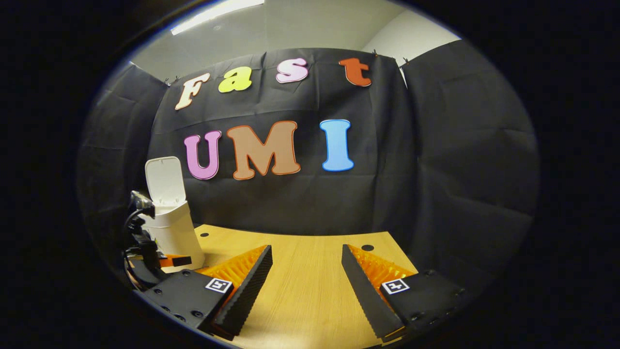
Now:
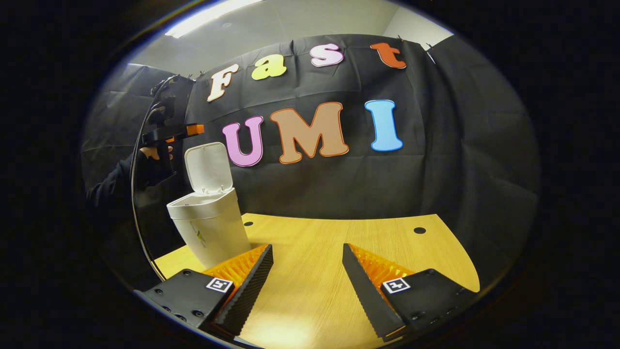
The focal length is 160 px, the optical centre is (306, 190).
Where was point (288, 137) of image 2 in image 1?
[243, 154]
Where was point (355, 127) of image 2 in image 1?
[309, 146]
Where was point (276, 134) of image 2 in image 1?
[232, 150]
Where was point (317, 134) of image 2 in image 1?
[270, 152]
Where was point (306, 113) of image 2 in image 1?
[261, 130]
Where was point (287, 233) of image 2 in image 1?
[240, 245]
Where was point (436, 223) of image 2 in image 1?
[386, 241]
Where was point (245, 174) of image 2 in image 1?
[202, 187]
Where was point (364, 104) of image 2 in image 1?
[320, 124]
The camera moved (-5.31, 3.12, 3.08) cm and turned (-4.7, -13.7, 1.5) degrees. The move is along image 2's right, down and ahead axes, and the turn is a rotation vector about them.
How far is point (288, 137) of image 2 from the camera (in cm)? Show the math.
Match in image 1: (243, 154)
Lens distortion: too large to triangulate
Depth ≈ 72.2 cm
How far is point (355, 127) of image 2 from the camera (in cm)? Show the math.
Match in image 1: (309, 146)
Lens distortion: too large to triangulate
Depth ≈ 63.0 cm
